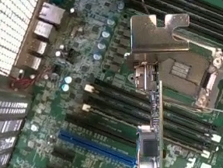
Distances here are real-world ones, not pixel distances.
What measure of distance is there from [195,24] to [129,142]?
0.151 meters

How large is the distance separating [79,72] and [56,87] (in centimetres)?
3.1

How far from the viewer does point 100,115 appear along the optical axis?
34.2 centimetres

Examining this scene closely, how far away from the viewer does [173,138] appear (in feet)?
1.091

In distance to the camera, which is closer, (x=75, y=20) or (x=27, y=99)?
(x=27, y=99)

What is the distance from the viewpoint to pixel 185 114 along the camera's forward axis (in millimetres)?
336

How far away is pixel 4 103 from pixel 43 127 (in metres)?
0.081

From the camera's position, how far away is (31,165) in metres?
0.343

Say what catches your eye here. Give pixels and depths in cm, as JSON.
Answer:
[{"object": "motherboard", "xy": [101, 107], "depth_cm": 33.8}, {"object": "gpu", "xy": [148, 163], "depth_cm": 14.4}, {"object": "processor socket", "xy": [186, 71], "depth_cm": 34.2}]

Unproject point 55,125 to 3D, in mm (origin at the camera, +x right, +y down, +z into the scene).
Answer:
(-63, 47, 346)

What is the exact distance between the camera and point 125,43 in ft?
1.128

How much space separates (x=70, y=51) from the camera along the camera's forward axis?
341 millimetres

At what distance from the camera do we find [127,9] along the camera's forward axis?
35.4cm

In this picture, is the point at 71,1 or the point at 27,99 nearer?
the point at 27,99

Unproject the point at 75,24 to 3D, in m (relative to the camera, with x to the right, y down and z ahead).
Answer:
(-0.041, -0.066, 0.355)

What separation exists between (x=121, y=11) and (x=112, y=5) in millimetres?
12

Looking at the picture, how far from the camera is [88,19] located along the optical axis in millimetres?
355
